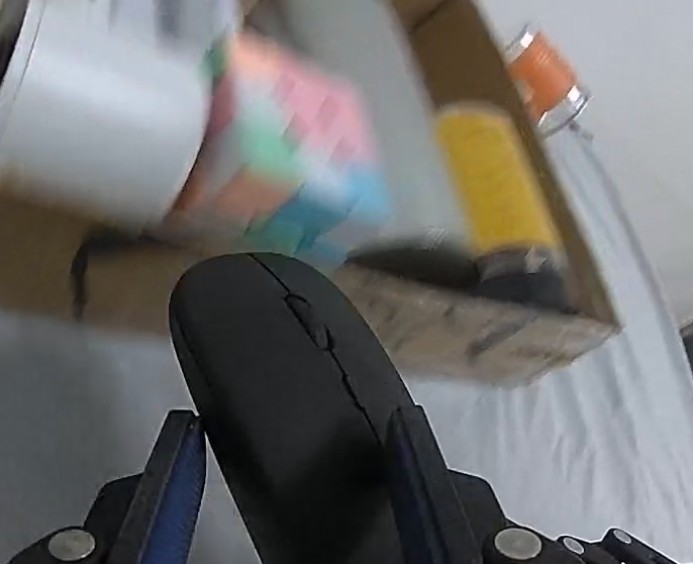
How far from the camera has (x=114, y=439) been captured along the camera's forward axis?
0.194m

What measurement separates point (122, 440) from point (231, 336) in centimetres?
8.9

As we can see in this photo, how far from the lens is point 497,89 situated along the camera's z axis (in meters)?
0.440

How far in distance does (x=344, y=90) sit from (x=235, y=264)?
0.296 ft

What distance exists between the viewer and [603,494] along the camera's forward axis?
425mm

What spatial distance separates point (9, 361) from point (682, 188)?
1.416 m

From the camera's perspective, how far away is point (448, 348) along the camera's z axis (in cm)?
29.8

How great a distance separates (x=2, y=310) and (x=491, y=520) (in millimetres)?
166

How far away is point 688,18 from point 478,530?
0.938 meters

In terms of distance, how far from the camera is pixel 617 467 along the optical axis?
0.462m

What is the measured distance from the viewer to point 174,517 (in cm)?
9.6

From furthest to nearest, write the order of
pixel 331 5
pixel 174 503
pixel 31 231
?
pixel 331 5 → pixel 31 231 → pixel 174 503

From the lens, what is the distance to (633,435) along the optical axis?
50.9cm

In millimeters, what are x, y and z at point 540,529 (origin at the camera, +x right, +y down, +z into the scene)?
(121, 151, 349)

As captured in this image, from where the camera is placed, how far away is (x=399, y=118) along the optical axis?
0.242m

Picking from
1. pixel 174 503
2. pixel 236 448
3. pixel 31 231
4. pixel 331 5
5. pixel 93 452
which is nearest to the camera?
pixel 174 503

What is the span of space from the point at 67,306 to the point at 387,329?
0.128 meters

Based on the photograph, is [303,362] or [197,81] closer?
[303,362]

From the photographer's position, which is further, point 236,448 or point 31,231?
point 31,231

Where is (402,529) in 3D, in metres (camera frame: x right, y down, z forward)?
(0.010, 0.042, 0.099)

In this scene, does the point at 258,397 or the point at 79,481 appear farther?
the point at 79,481

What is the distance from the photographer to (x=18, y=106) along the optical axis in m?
0.126

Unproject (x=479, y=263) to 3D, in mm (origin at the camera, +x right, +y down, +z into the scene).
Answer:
(59, -8, 272)
